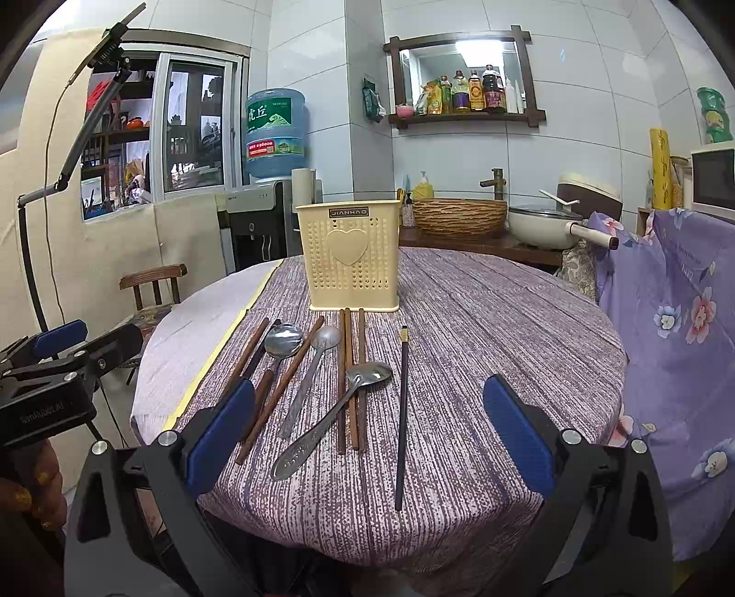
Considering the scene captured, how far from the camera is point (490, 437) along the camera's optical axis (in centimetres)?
17.6

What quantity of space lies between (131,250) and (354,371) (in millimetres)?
997

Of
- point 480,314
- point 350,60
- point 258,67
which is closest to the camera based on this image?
point 480,314

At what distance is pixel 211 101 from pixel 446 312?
1384mm

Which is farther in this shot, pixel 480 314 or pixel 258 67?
pixel 258 67

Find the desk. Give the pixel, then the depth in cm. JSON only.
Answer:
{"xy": [506, 322], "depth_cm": 35.1}

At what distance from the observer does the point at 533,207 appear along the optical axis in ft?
2.653

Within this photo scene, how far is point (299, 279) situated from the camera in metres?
0.569

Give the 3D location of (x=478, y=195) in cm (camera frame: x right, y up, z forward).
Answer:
(52.5, 48.0, 120.5)

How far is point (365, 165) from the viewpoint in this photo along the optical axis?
113.3cm

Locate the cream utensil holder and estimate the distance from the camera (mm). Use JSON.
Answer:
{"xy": [349, 257], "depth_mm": 380}

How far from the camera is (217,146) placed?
1.045 m

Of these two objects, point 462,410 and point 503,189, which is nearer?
point 462,410

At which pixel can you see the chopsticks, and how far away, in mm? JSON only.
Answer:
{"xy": [350, 353], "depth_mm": 293}

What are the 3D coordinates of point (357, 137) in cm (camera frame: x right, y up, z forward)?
(-4.2, 66.5, 105.1)

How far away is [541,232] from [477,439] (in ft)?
2.591

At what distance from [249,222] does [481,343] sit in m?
1.004

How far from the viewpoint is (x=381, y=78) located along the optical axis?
112.5 centimetres

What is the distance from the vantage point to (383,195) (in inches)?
51.34

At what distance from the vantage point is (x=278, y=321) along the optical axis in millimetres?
375
